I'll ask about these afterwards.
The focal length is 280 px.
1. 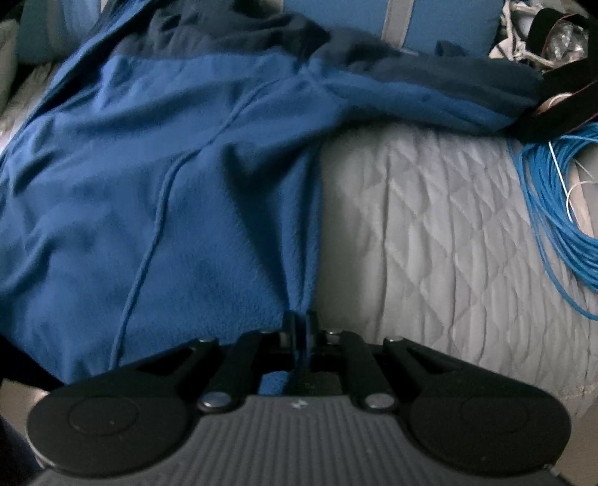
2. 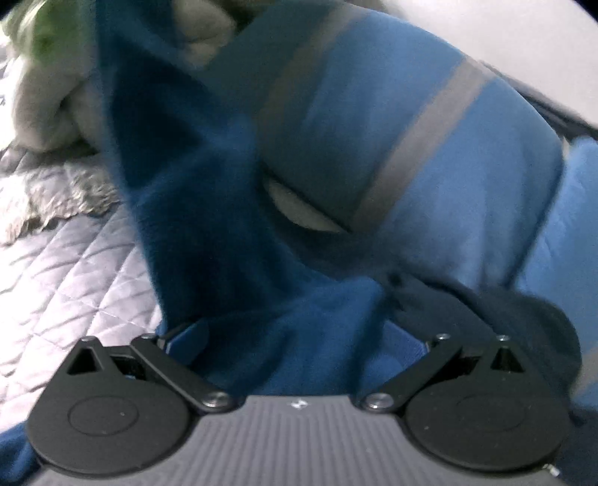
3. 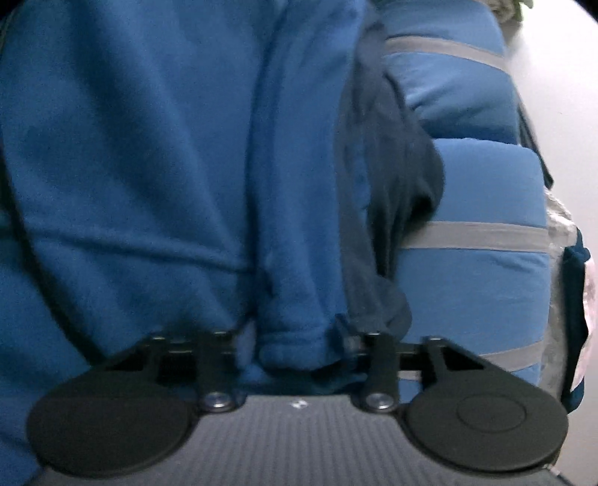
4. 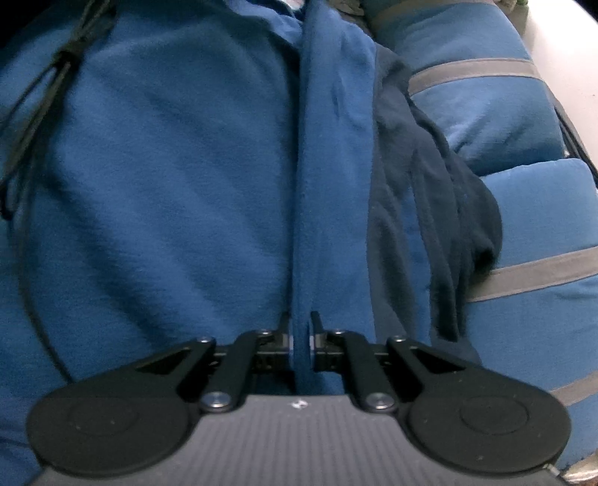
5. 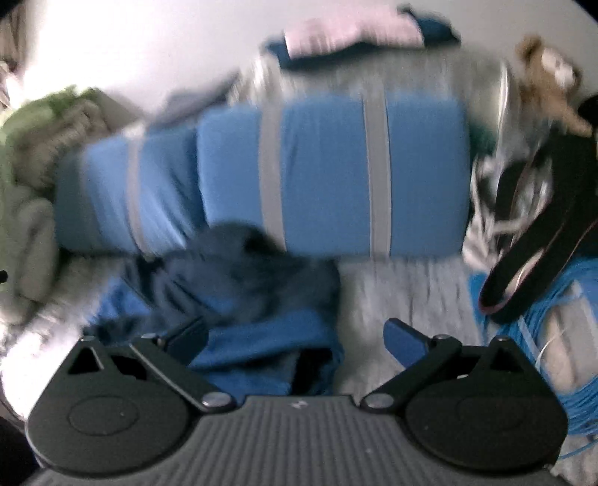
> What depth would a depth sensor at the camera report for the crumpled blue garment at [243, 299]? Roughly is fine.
That's 497 mm.
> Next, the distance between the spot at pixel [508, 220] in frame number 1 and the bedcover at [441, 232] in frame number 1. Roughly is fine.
That's roughly 103 mm.
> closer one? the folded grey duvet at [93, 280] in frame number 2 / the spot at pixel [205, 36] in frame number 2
The folded grey duvet at [93, 280] in frame number 2 is nearer.
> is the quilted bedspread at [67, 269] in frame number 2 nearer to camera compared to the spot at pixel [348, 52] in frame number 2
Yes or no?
Yes.
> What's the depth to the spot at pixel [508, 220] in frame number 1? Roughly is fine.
Looks like 237 mm.
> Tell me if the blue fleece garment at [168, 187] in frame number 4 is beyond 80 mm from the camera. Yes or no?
Yes.
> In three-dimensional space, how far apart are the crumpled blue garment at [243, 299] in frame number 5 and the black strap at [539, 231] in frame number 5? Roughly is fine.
544 mm or so.
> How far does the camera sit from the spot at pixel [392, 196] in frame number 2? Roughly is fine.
307 mm from the camera.
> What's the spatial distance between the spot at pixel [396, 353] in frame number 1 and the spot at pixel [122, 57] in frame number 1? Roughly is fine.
About 509 mm, straight-line.
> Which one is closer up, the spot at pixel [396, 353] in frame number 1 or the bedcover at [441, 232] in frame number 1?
Looks like the spot at pixel [396, 353] in frame number 1.
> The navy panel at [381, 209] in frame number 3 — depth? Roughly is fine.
Roughly 312 mm from the viewpoint.
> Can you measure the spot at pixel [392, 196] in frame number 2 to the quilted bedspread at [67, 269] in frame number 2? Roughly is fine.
Looks like 332 mm.
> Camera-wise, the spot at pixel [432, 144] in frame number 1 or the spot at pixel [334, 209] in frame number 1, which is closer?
The spot at pixel [334, 209] in frame number 1 is the nearer one.
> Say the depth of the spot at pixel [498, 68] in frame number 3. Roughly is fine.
Approximately 355 mm.
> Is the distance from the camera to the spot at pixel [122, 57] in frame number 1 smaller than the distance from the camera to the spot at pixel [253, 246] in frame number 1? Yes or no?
No.
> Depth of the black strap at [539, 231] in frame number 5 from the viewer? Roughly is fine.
It's about 341 mm away.
